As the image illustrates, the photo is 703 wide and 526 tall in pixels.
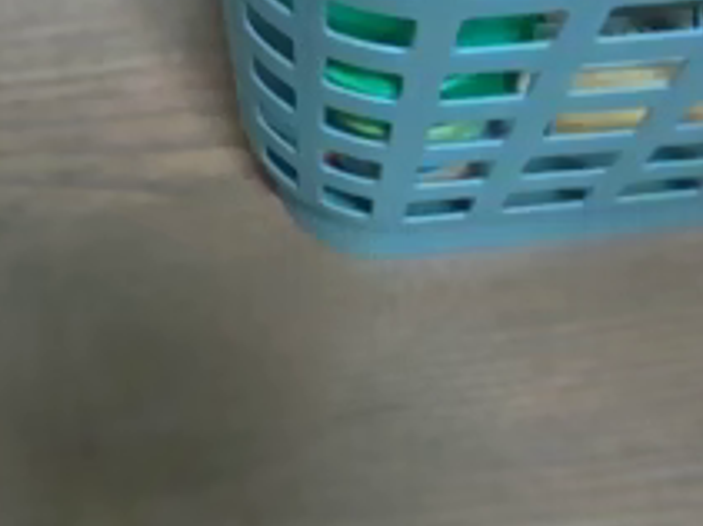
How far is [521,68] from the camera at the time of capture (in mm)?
295

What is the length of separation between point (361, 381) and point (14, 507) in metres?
0.13

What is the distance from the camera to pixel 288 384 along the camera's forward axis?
1.235 ft

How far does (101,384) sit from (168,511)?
0.169 ft

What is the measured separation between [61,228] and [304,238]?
0.296ft

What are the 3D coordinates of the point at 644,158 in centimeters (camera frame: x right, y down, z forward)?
(8.5, -3.0, 36.1)

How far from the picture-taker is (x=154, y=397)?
0.37m

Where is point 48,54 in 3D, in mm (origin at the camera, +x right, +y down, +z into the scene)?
(-123, -85, 435)

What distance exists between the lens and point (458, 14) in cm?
26.8

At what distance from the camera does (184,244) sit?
39.9 centimetres

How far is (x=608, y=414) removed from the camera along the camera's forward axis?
385mm

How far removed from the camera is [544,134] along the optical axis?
0.33 m

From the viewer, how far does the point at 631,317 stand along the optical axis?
404 mm

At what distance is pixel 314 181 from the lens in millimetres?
355

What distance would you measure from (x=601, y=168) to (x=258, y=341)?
0.12 metres

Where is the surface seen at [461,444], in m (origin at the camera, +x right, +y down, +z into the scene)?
(0.035, 0.061, 0.373)

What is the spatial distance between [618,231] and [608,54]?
13.4cm

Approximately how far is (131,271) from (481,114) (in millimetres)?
144
